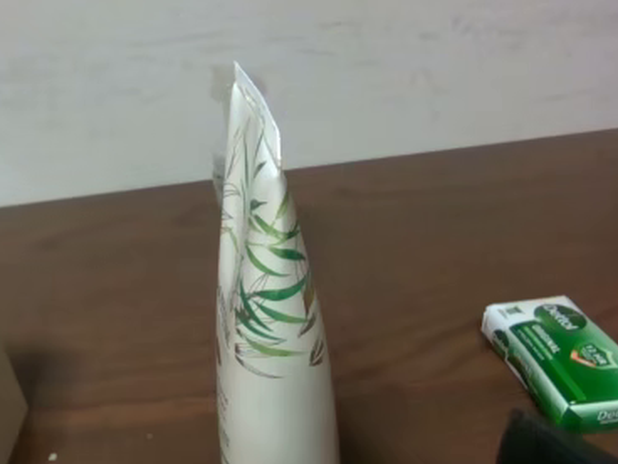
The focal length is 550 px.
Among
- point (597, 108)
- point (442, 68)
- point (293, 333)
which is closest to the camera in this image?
point (293, 333)

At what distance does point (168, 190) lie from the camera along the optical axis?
58.4 centimetres

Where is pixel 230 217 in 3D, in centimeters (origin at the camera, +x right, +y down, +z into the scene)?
(-2.4, -0.4, 16.1)

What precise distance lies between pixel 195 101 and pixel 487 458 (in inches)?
16.39

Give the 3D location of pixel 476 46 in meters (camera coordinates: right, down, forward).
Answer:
(0.167, -0.189, 0.591)

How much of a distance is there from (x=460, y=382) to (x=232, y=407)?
19.4 cm

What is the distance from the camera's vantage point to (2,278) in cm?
44.0

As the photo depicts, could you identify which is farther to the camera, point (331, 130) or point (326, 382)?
point (331, 130)

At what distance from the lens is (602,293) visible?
16.22 inches

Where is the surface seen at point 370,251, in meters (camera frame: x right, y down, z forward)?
(0.049, 0.017, 0.468)

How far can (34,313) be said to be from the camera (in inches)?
15.60

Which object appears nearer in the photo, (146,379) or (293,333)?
(293,333)

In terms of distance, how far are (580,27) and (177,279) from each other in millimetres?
487

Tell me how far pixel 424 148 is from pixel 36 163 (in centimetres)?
42.5

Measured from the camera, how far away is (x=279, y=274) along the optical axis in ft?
0.53

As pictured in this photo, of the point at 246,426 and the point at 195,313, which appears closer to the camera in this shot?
the point at 246,426

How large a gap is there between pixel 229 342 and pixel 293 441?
4.2 centimetres

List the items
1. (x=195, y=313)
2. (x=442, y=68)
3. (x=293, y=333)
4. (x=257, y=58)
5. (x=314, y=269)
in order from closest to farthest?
1. (x=293, y=333)
2. (x=195, y=313)
3. (x=314, y=269)
4. (x=257, y=58)
5. (x=442, y=68)

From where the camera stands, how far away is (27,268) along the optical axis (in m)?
0.45

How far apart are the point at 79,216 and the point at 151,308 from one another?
0.20 metres

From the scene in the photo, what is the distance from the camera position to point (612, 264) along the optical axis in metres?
0.44

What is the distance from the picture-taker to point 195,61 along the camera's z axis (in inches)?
20.95

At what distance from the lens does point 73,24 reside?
1.605ft
